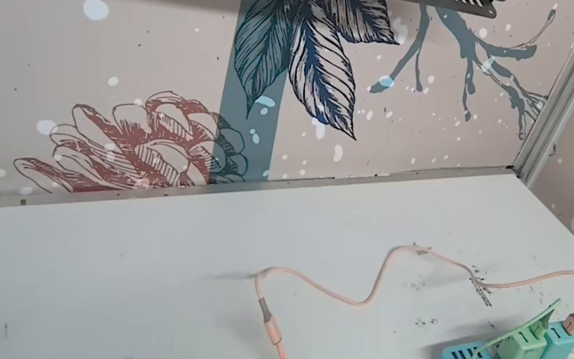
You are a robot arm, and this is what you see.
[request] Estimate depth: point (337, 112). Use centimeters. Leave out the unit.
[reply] 75
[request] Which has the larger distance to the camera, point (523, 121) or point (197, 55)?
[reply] point (523, 121)
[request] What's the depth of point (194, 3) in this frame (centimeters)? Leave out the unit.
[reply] 58
